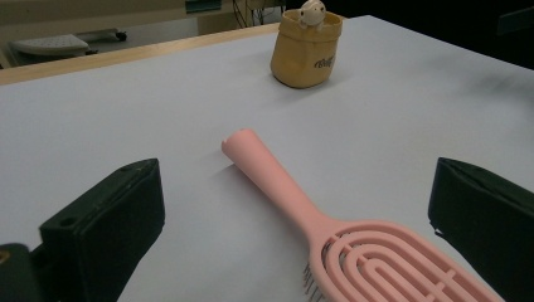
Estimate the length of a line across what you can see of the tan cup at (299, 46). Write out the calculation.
Real size ≈ 7.5 cm
Endpoints: (275, 41), (334, 55)
Size in pixels = sqrt((334 - 275)^2 + (55 - 41)^2) = 61 px
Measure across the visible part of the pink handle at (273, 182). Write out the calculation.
Real size ≈ 2.1 cm
Endpoints: (264, 192), (285, 172)
Size in pixels = sqrt((285 - 264)^2 + (192 - 172)^2) = 29 px
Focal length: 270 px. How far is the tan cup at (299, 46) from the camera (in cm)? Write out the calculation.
Depth = focal length * real size / size in pixels = 270 * 7.5 / 61 = 33.2 cm
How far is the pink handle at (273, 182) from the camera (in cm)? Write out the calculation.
Depth = focal length * real size / size in pixels = 270 * 2.1 / 29 = 19.6 cm
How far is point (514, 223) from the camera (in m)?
0.063
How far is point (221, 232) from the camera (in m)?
0.189
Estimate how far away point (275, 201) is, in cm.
19.0
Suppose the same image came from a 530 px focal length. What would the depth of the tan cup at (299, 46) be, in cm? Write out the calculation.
Depth = focal length * real size / size in pixels = 530 * 7.5 / 61 = 65.2 cm
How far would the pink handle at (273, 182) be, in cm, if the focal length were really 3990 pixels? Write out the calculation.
Depth = focal length * real size / size in pixels = 3990 * 2.1 / 29 = 288.9 cm
